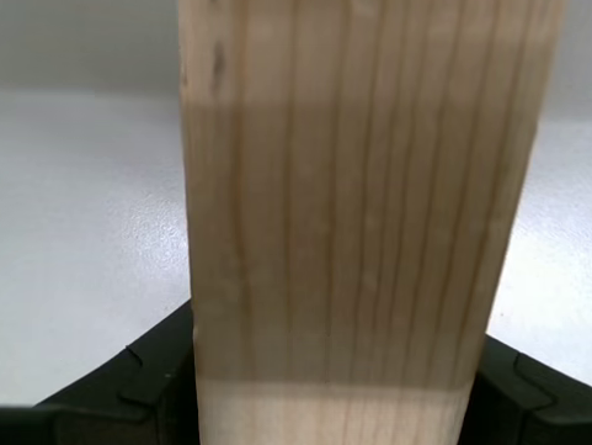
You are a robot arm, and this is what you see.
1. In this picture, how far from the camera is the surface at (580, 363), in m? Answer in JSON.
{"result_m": 0.152}
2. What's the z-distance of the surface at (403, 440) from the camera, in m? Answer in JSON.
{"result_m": 0.074}
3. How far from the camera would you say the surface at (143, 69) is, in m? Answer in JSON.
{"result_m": 0.111}
